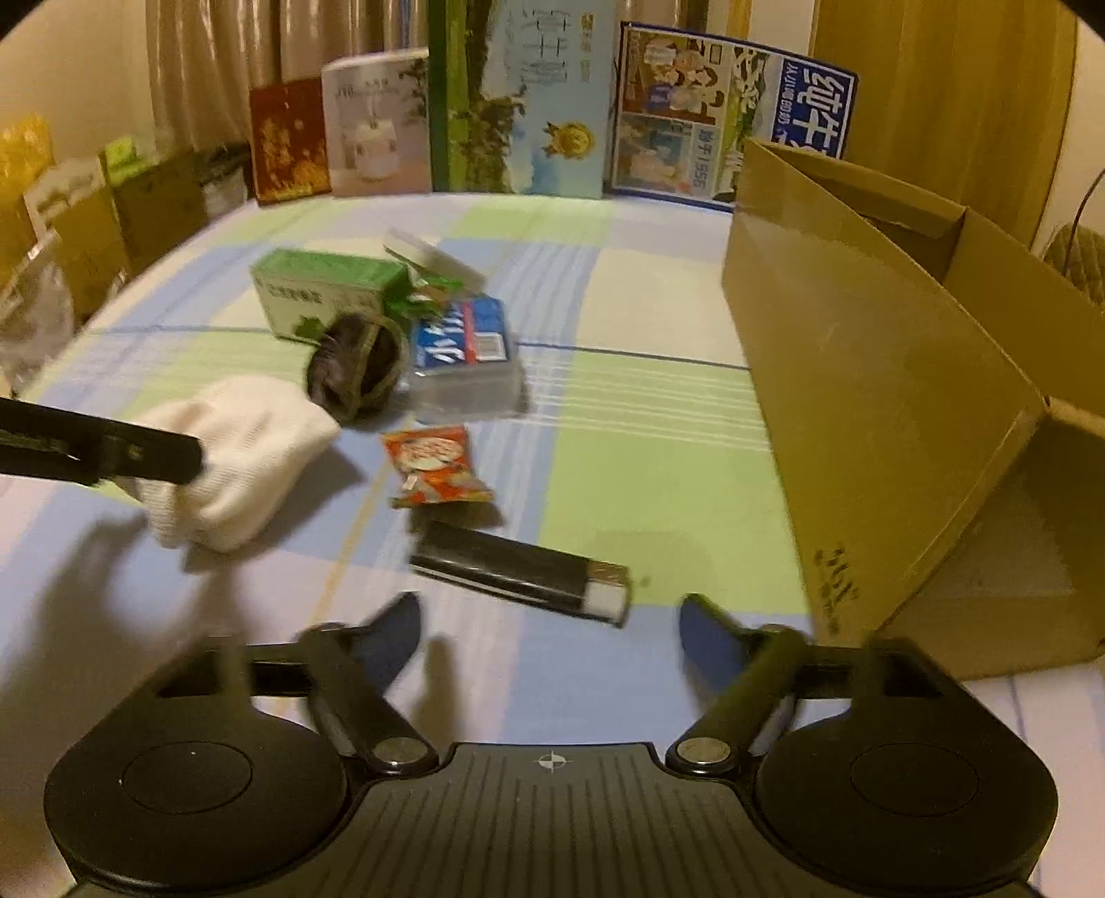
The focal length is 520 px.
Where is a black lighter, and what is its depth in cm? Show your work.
Pixel: (519, 574)
Endpoints: (415, 545), (629, 598)
Size in the image = sqrt((629 - 415)^2 + (598 - 545)^2) = 220 px
Actual size ≈ 8.2 cm
Distance = focal length * actual size / size in the image = 520 * 8.2 / 220 = 19.4 cm
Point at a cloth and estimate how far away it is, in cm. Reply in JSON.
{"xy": [235, 463], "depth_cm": 17.7}
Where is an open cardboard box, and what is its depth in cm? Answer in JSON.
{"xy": [864, 360], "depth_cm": 14.9}
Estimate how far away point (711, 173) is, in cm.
51.5
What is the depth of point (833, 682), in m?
0.077
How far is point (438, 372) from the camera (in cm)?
24.1
